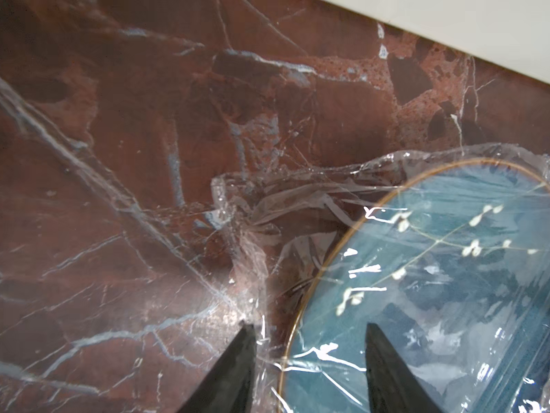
(1) Between saying the plate near 454,263 is on the photo's right and saying it is on the photo's left, which is accurate, the second or the first?
Solution: the first
(2) When adding a border on one side to centre the plate near 454,263, which side gets the border, right or left?
Solution: right
